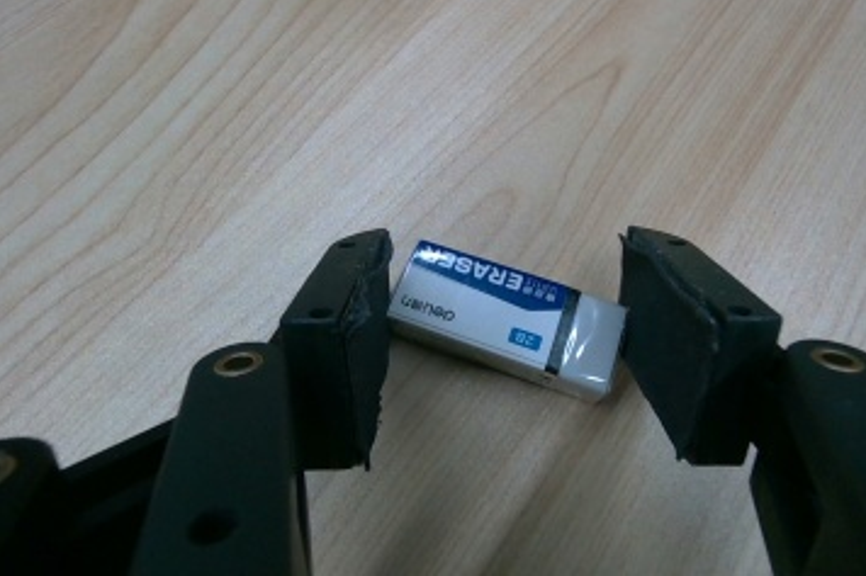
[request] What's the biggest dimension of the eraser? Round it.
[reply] Estimated 4 centimeters.
